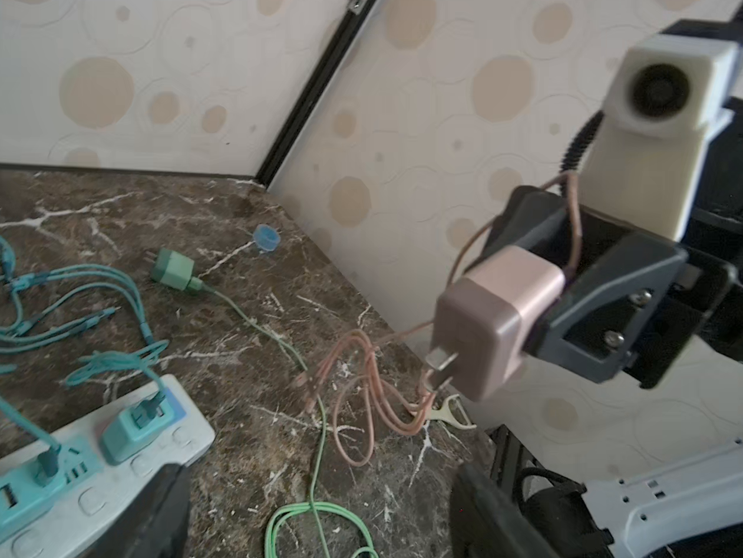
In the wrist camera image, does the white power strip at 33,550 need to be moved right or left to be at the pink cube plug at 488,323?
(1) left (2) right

2

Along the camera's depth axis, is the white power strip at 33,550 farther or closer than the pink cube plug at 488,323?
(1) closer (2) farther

2

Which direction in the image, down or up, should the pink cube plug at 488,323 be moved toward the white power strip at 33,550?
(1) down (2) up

1

